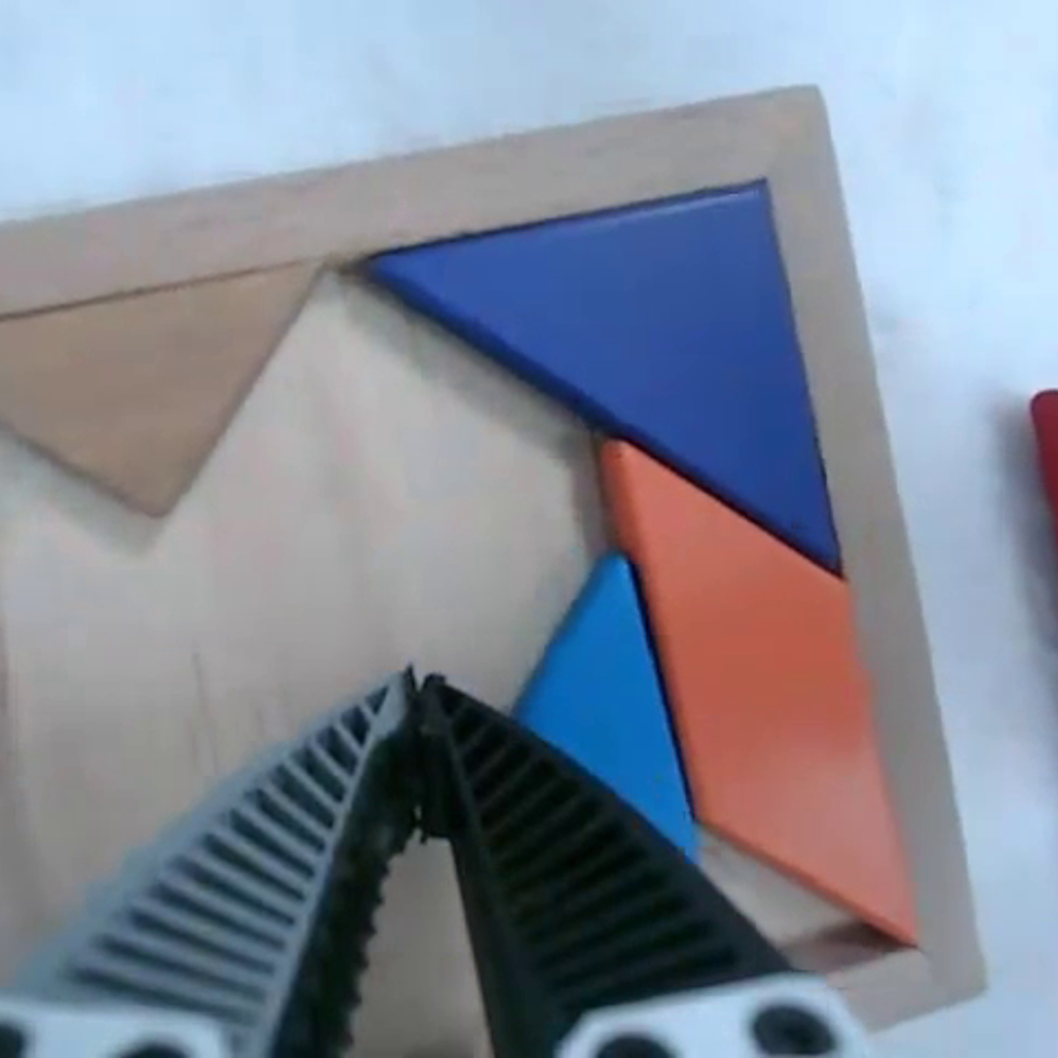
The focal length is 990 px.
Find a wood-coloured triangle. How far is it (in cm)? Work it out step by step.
Pixel: (124, 386)
Edge pixels: (96, 301), (133, 502)
Apparent span = √((133 - 96)² + (502 - 301)²) = 204 px
Physical span ≈ 2.2 cm
Depth = focal length · physical span / apparent span = 990 · 2.2 / 204 = 10.7 cm
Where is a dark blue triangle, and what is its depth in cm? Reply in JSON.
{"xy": [651, 331], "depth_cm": 11.7}
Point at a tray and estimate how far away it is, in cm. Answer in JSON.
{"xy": [322, 210], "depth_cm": 11.1}
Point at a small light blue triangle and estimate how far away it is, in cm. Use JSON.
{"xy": [607, 695], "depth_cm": 11.8}
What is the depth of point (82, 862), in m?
0.12
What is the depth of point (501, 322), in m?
0.11
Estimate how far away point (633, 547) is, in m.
0.12
